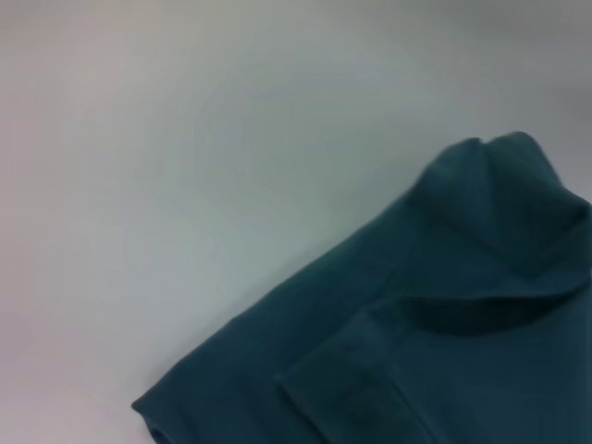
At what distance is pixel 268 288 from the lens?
0.950 ft

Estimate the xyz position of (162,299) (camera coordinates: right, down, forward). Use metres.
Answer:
(-0.069, 0.038, 0.276)

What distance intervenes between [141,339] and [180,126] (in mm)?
115

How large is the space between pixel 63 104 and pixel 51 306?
10.6cm

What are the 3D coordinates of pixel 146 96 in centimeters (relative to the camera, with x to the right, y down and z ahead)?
(-8.4, -6.9, 30.7)

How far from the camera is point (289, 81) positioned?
1.080ft

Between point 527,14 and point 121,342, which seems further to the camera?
point 527,14

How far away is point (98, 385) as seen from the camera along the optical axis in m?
0.259

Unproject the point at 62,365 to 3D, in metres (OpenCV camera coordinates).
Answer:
(-0.109, 0.065, 0.258)

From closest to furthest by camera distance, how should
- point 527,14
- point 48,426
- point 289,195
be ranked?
point 48,426 < point 289,195 < point 527,14

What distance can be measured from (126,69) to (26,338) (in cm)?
14.8

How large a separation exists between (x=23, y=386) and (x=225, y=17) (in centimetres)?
22.4

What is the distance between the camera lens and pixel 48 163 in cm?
28.5

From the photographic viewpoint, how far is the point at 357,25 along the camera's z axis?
14.05 inches

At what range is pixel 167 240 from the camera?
0.285m

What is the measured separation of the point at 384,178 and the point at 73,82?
0.581 feet

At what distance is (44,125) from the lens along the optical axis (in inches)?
11.43

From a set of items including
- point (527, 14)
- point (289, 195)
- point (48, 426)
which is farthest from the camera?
point (527, 14)

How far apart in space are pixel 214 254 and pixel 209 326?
3.7cm

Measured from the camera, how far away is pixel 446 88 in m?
0.356

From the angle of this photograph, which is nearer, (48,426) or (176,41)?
(48,426)

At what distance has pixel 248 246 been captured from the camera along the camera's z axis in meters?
0.293
